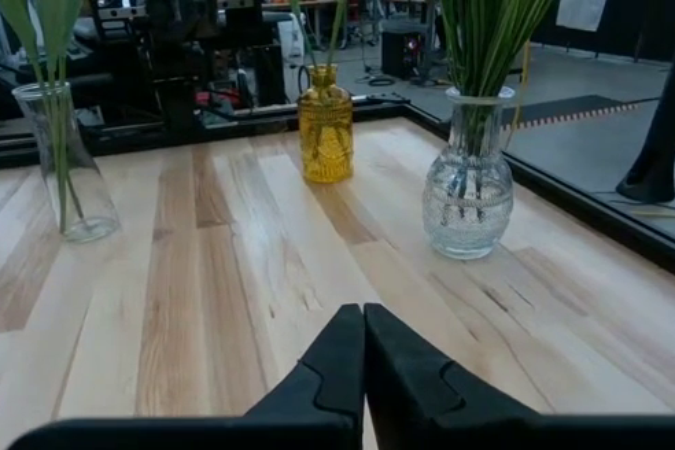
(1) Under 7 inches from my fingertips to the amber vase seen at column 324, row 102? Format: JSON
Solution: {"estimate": false}
